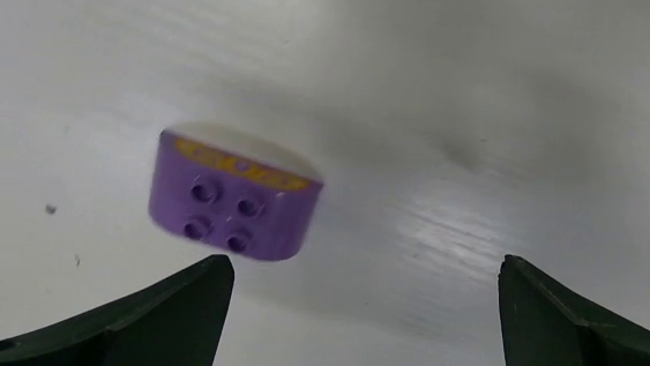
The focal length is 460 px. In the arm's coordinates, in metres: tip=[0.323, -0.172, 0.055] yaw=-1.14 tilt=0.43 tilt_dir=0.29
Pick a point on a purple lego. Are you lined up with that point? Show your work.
Purple lego: pixel (239, 204)
Going straight down, the gripper lands at: (349, 214)
Gap right in the picture ≈ -0.039 m
Gap up in the picture ≈ 0.013 m
Picture right, in the arm's axes = (cos(yaw), sin(yaw)) = (cos(-1.14), sin(-1.14)) = (0.418, -0.909)
Picture up, in the arm's axes = (-sin(yaw), cos(yaw)) = (0.909, 0.418)
Move = gap right · picture right + gap up · picture up = -0.039 · (0.418, -0.909) + 0.013 · (0.909, 0.418) = (-0.004, 0.041) m
New position = tip + move = (0.323, -0.172) + (-0.004, 0.041) = (0.319, -0.131) m
Distance to move = √((-0.004)² + 0.041²) = 0.041 m
Lined up (within 0.02 m)? 0.041 ≥ 0.02, so no
